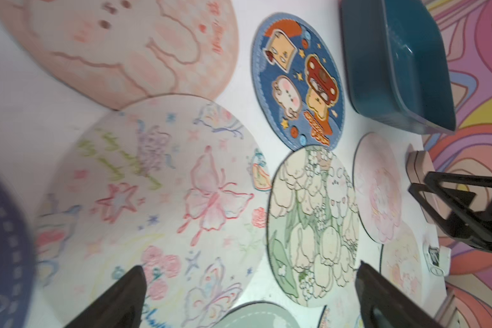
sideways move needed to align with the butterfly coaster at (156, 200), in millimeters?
Left 68 millimeters
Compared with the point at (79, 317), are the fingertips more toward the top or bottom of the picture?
Top
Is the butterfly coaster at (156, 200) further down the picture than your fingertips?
No
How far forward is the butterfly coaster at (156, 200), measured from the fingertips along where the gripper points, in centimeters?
6.7 centimeters
